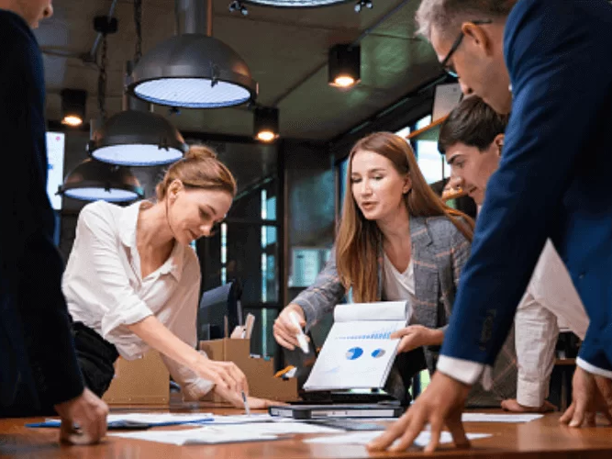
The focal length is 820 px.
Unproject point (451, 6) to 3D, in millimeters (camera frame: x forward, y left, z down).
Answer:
(1325, -235, -358)

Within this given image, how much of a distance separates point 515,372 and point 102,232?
1.34 meters

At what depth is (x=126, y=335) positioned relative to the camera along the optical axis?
8.47ft

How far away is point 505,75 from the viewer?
1.33 m

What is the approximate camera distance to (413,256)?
2514mm

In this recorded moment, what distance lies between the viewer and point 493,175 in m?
1.10

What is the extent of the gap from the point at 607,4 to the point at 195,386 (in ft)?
6.89

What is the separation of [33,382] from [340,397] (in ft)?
3.63

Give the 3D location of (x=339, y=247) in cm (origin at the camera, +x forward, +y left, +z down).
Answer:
(267, -11, 6)

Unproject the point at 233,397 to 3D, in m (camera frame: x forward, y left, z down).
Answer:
(2.28, 0.20, 0.46)

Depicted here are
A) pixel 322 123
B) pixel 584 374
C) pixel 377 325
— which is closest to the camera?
pixel 584 374

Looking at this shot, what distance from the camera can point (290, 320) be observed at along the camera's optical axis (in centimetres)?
243

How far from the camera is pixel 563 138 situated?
1.04m

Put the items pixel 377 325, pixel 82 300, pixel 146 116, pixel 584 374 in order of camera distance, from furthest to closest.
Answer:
pixel 146 116 > pixel 82 300 > pixel 377 325 > pixel 584 374

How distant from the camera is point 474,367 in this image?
3.42 feet

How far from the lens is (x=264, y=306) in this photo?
9.83 m

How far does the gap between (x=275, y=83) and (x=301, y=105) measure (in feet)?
2.57

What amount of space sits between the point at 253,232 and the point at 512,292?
9.06 meters

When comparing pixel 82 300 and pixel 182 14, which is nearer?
pixel 82 300

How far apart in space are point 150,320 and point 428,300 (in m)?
0.84

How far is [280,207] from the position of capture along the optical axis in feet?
32.9

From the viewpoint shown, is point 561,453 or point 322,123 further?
point 322,123
